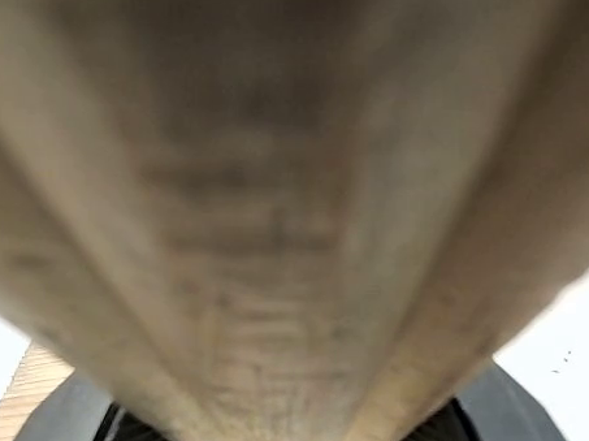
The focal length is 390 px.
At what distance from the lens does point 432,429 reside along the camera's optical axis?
6.2 cm

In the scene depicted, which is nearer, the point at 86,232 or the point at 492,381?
the point at 86,232

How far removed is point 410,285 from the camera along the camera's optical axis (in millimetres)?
41

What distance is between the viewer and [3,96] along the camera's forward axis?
3.0 centimetres

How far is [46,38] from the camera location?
29 millimetres

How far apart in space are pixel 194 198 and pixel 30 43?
0.015 metres

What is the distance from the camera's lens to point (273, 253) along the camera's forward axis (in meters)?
0.037

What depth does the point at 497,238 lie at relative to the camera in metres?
0.038

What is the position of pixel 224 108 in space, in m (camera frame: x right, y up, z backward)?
(-0.005, 0.008, -0.031)

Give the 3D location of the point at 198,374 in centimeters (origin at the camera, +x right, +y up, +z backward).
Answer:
(-1.3, -2.1, -5.1)

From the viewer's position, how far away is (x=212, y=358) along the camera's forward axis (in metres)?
0.048

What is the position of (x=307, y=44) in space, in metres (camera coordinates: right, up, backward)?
(0.001, 0.012, -0.029)

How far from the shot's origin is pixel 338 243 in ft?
0.121

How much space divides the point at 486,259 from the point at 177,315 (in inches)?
1.30

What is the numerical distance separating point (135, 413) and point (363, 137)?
0.187 ft

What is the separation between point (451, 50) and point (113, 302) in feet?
0.130

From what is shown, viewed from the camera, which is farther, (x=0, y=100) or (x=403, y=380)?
(x=403, y=380)

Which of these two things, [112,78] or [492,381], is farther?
[492,381]

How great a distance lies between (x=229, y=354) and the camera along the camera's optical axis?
4.8cm

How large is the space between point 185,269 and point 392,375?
3.2 cm

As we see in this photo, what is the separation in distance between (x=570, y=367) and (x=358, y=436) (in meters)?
0.197
